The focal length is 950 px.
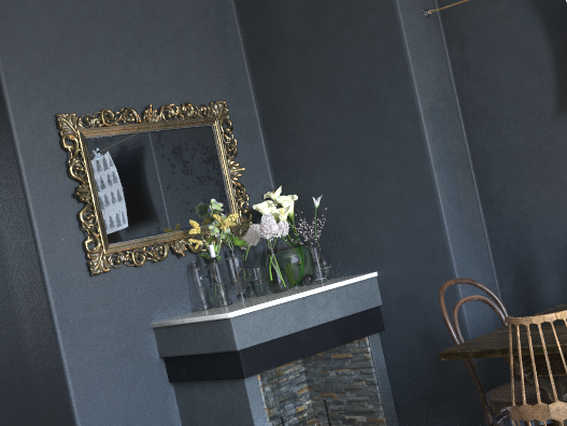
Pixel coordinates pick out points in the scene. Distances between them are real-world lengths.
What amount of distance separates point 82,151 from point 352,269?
4.95ft

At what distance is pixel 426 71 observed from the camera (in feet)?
15.0

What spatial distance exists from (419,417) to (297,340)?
82 centimetres

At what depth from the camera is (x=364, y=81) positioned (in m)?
4.73

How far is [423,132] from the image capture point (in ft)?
14.8

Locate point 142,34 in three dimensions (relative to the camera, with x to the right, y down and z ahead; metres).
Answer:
(-0.72, -0.90, 4.87)

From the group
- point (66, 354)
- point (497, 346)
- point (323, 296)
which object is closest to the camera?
point (497, 346)

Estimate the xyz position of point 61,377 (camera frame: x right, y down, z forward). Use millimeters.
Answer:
(-1005, 744, 4287)

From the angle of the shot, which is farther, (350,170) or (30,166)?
(350,170)

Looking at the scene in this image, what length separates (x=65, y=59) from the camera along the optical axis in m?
4.53

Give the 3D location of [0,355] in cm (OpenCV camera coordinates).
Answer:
(-141, 71, 470)

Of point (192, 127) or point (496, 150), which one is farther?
point (192, 127)

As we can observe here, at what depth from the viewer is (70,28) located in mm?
4582

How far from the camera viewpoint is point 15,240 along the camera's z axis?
14.5 ft

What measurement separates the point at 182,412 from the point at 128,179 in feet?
3.83

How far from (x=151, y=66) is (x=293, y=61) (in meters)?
0.75

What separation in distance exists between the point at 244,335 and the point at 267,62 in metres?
1.68

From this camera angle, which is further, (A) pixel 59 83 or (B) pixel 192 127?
(B) pixel 192 127

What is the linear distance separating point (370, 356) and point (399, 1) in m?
1.75

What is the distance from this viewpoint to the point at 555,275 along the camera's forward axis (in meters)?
4.46

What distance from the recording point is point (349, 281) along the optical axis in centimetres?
470

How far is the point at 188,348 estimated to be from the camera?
4.43 metres

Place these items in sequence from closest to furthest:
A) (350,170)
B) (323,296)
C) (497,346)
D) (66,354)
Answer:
(497,346), (66,354), (323,296), (350,170)
